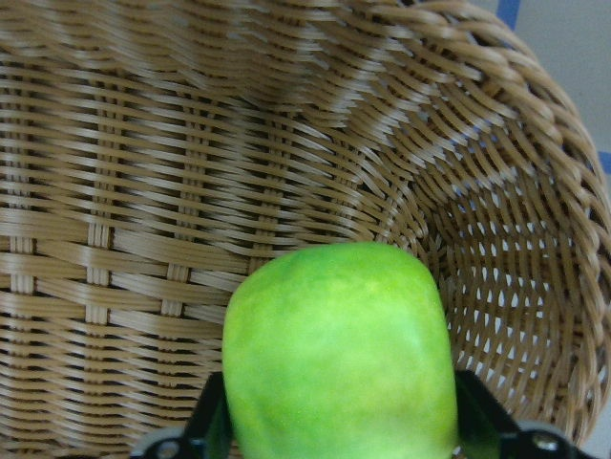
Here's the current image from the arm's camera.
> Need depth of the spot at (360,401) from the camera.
approximately 0.129 metres
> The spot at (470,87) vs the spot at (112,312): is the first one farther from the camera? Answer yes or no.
no
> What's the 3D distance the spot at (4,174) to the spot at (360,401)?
approximately 0.162 metres
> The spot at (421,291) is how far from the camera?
approximately 0.143 metres
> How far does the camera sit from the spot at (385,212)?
approximately 0.202 metres
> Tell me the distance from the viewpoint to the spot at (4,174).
approximately 0.177 metres
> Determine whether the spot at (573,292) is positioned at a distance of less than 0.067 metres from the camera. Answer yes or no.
no
